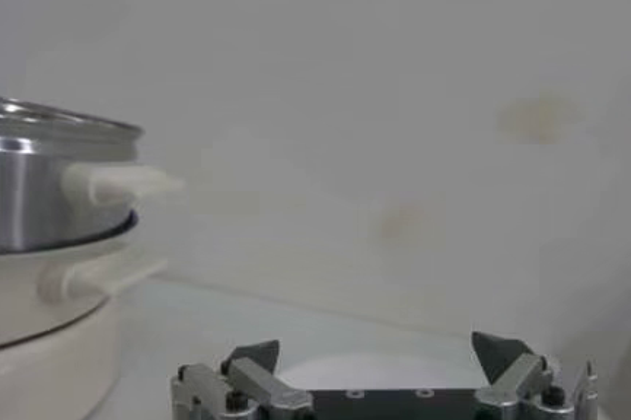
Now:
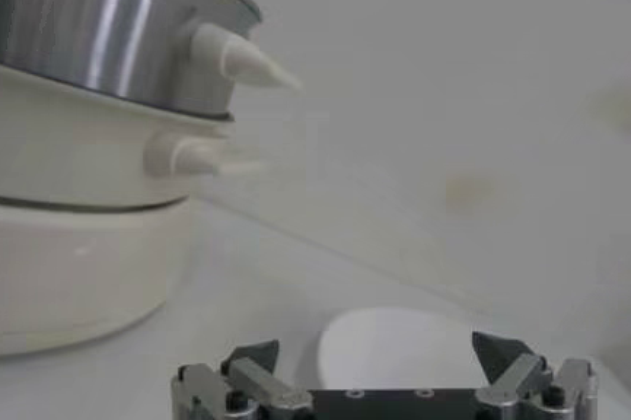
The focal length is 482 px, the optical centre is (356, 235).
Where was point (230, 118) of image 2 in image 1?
[132, 223]
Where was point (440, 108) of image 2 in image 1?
[359, 153]
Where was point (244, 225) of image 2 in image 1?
[196, 294]
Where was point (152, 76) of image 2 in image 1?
[39, 224]
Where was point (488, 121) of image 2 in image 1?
[406, 158]
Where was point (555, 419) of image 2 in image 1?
on the gripper
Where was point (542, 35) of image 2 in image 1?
[439, 72]
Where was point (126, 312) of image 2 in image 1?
[64, 419]
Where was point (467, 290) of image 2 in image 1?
[417, 316]
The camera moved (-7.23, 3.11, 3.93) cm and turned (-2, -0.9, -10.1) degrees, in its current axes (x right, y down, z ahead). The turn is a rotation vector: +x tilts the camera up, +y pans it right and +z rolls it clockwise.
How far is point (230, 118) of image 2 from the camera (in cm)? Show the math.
Same point in image 1: (132, 223)
Lens distortion: small
Corrected for the turn = (132, 223) rotated by (2, 0.9, 10.1) degrees = (147, 168)
Disparity in x = 147 - 230 = -83 px
Pixels from centre = 147 - 356 = -209 px
Depth = (focal length · move right - pixels from centre · move ahead) / disparity = (482 · (-7.23) - (-209) · 3.93) / (-83) = (-3484.86 - (-821.37)) / (-83) = -2663.49 / (-83) = 32.1 cm
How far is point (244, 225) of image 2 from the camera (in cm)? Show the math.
Same point in image 1: (196, 294)
Lens distortion: small
Corrected for the turn = (196, 294) rotated by (2, 0.9, 10.1) degrees = (198, 249)
Disparity in x = 198 - 244 = -46 px
Pixels from centre = 198 - 356 = -158 px
Depth = (focal length · move right - pixels from centre · move ahead) / disparity = (482 · (-7.23) - (-158) · 3.93) / (-46) = (-3484.86 - (-620.94)) / (-46) = -2863.92 / (-46) = 62.3 cm
